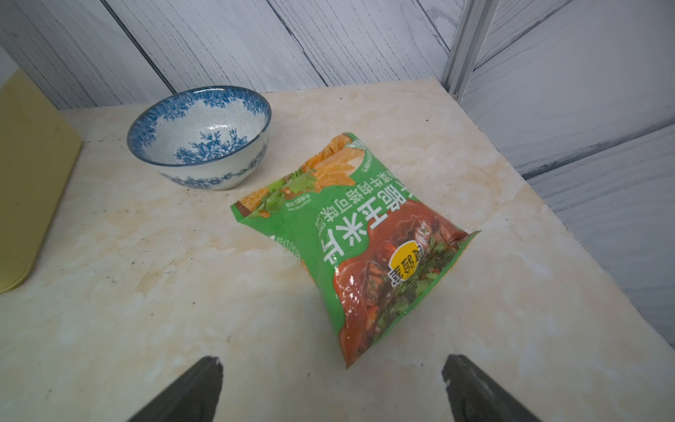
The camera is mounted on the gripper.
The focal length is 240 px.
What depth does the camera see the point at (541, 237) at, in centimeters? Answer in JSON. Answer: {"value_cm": 20}
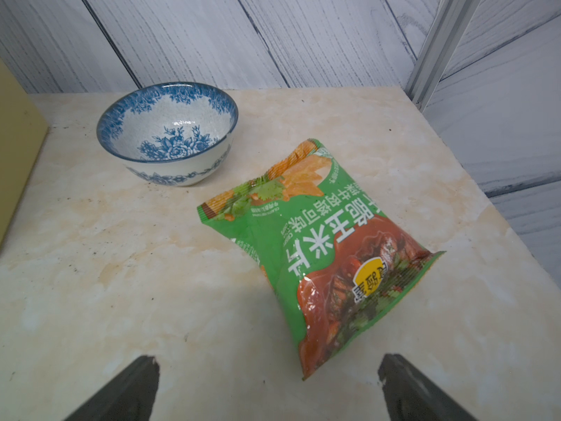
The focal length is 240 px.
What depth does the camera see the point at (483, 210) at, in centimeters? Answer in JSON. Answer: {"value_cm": 24}
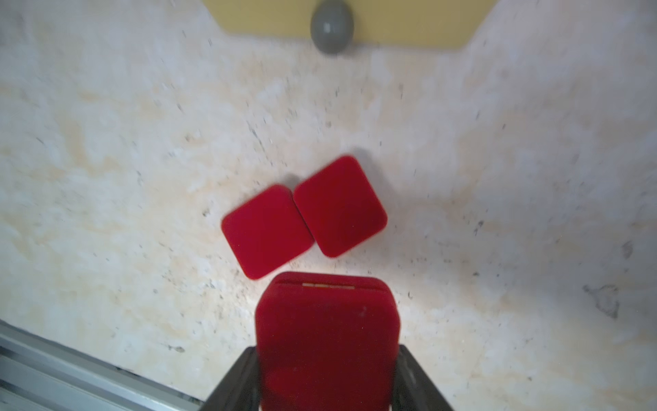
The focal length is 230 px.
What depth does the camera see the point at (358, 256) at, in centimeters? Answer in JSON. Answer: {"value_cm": 18}
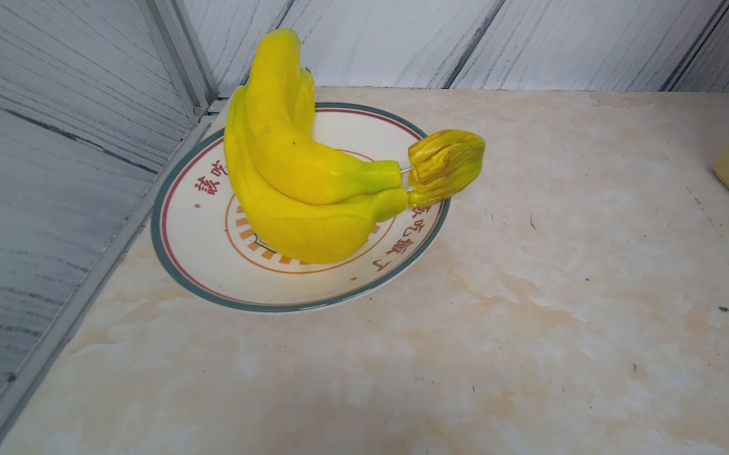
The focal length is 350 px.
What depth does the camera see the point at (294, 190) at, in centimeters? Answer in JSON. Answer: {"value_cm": 20}
